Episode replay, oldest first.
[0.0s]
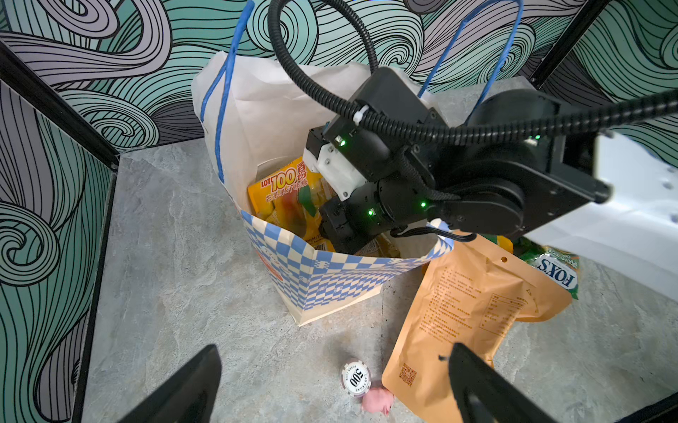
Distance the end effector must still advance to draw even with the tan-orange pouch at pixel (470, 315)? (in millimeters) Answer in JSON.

{"estimate_mm": 180}

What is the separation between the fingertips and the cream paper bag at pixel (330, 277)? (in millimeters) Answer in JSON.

{"estimate_mm": 143}

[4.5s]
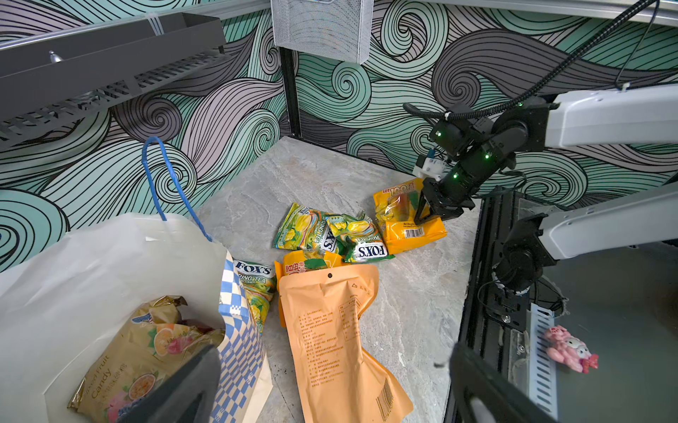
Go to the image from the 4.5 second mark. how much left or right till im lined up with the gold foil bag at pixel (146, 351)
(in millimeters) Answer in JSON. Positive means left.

{"left_mm": 291}

